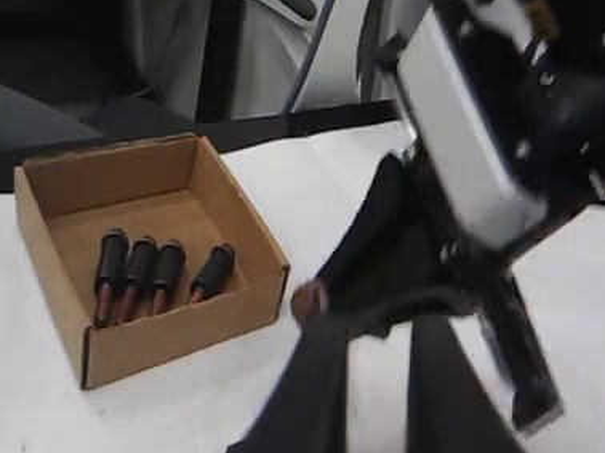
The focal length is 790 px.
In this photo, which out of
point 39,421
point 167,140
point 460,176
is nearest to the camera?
point 460,176

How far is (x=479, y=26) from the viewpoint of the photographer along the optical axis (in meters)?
0.239

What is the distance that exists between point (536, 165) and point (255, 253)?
28.7cm

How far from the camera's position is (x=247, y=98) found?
148.1cm

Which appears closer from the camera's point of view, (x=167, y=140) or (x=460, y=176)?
(x=460, y=176)

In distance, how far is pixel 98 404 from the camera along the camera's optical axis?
0.429m

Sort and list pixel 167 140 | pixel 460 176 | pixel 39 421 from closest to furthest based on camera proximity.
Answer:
1. pixel 460 176
2. pixel 39 421
3. pixel 167 140

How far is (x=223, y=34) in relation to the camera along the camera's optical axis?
1.438 m

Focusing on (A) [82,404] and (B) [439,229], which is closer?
(B) [439,229]

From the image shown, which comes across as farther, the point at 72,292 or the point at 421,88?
the point at 72,292

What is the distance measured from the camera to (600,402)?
481 mm

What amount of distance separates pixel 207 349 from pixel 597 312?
0.276 meters

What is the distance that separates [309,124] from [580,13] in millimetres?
491

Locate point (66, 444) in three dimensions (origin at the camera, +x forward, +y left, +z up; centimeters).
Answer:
(40.7, 11.2, -10.3)

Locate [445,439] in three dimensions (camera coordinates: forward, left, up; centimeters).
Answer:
(8.5, -1.5, -2.2)

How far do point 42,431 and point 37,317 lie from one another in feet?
0.260

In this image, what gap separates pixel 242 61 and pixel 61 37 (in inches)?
21.39

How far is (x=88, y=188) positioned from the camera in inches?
21.84

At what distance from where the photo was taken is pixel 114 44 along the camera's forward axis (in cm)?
171.5

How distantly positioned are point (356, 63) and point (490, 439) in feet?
2.257

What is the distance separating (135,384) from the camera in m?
0.441

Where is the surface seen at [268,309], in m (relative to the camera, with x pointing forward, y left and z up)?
(0.488, 0.020, -0.050)

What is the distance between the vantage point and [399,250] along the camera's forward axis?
1.008 feet
